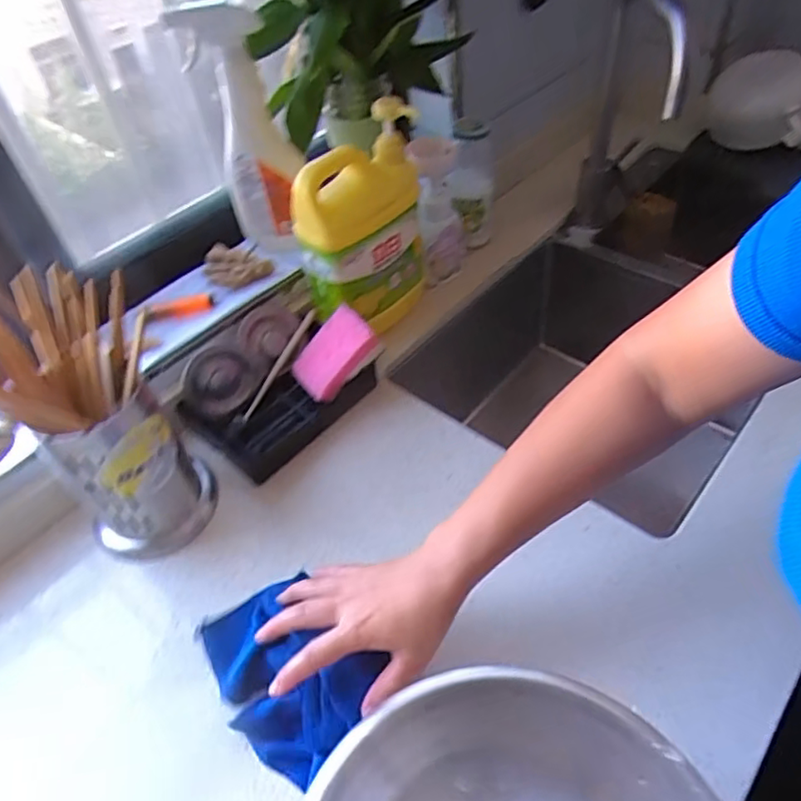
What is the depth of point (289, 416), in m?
0.628
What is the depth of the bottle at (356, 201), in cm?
66.7
